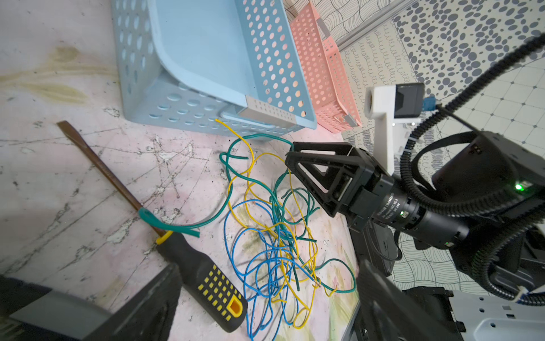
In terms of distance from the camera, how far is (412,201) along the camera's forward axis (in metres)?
0.21

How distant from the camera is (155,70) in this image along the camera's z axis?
11.9 centimetres

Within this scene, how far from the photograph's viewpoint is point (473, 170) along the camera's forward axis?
0.17 metres

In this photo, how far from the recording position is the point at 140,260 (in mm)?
138

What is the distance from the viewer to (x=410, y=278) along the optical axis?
632 millimetres

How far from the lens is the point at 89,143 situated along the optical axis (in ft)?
0.44

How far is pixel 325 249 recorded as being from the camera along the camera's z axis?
35.4cm

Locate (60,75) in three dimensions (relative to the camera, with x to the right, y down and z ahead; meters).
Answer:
(-0.145, -0.059, 0.133)

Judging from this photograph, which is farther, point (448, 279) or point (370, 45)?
point (370, 45)

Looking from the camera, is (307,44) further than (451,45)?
No

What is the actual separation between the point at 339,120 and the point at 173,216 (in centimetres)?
46.5

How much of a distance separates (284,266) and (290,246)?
27 millimetres

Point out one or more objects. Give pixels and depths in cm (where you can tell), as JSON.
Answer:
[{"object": "screwdriver", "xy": [203, 278], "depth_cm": 14.5}, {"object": "cables", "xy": [274, 236]}, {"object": "blue basket", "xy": [176, 109], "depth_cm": 15.6}]

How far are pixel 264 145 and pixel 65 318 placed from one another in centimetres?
24.7

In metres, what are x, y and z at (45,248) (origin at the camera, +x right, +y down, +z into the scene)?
(-0.125, 0.043, 0.107)

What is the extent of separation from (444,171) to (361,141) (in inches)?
22.41

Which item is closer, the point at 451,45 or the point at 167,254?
the point at 167,254

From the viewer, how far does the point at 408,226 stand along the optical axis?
0.21m
